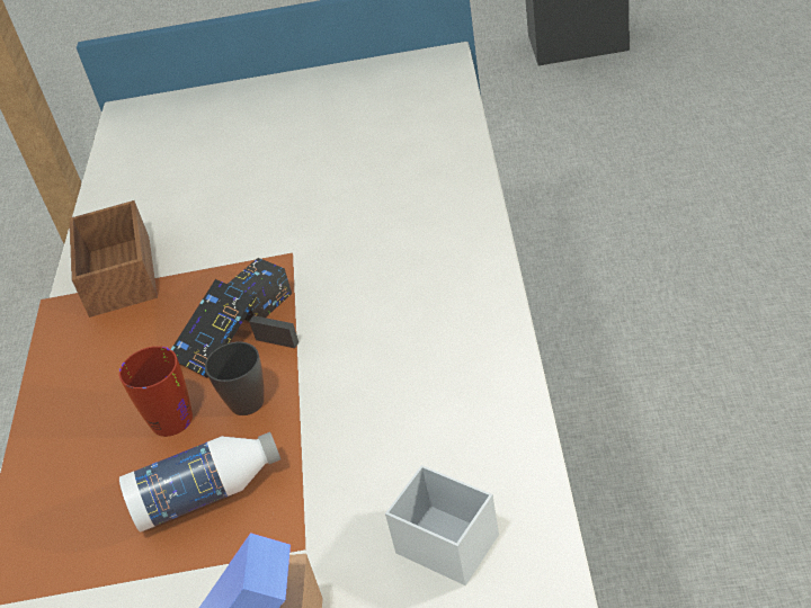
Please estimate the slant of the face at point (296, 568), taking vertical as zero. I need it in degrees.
90°
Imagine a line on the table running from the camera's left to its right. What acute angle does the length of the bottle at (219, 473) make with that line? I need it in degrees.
22°
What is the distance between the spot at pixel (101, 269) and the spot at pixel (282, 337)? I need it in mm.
248 mm
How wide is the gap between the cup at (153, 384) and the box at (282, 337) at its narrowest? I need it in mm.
111 mm
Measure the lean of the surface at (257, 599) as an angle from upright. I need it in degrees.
0°
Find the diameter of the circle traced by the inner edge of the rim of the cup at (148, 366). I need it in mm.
58 mm
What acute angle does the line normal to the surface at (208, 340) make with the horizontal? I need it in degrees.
66°
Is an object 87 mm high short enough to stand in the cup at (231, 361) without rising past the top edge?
nope
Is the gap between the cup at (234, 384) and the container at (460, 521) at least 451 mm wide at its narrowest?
nope
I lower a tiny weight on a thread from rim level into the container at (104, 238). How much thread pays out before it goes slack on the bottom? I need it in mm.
56 mm
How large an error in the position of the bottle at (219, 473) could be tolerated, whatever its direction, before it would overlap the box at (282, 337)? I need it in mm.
154 mm
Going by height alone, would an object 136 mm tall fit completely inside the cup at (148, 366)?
nope
